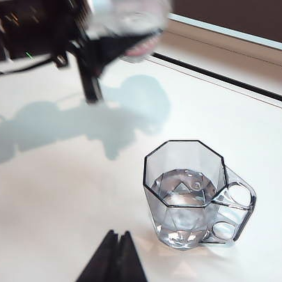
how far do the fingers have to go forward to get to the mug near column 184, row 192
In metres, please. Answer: Around 0.211 m
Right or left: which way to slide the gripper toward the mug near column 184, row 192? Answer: Right
